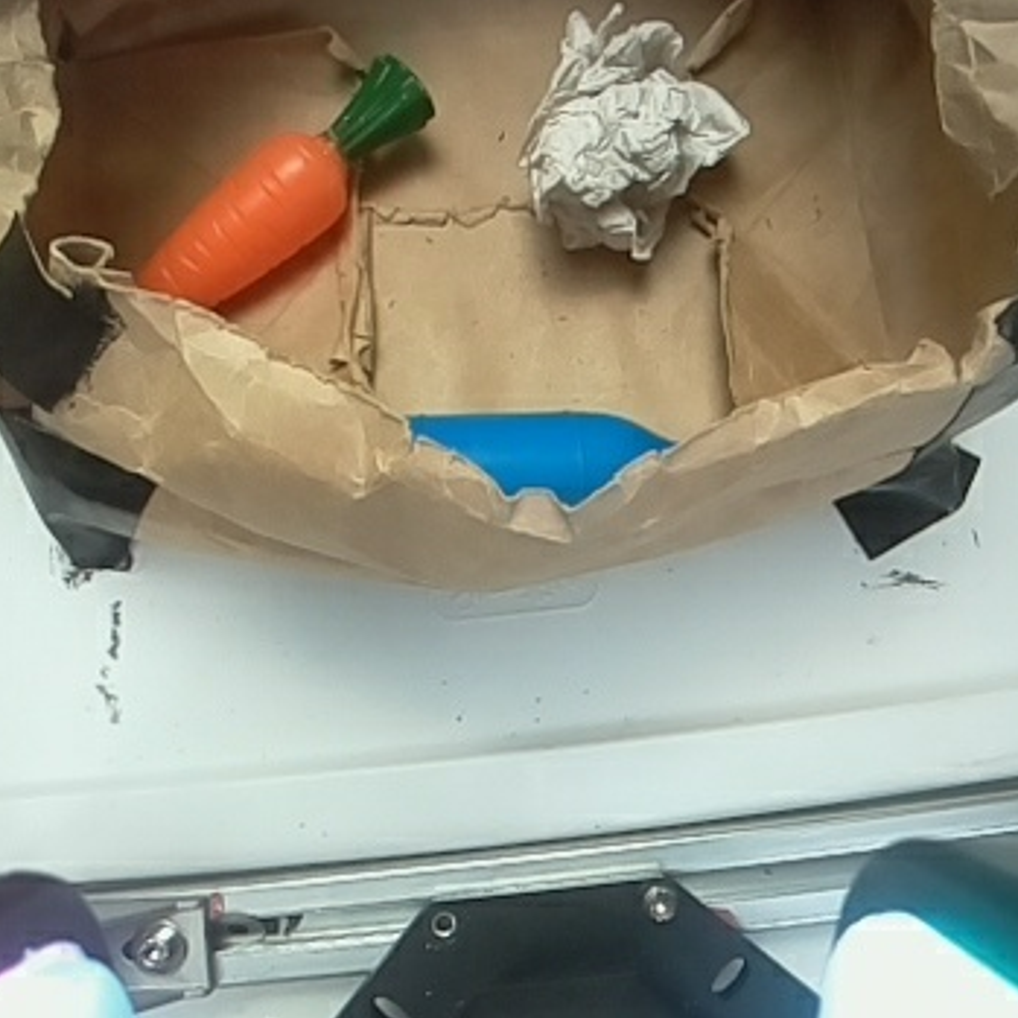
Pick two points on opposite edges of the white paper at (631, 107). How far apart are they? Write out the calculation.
Physical span ~ 6.6 cm
Edges: (543, 220), (684, 41)
Span in pixels = sqrt((684 - 543)**2 + (220 - 41)**2) = 228 px
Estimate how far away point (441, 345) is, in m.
0.291
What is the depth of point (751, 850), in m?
0.280
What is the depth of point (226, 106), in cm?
29.8
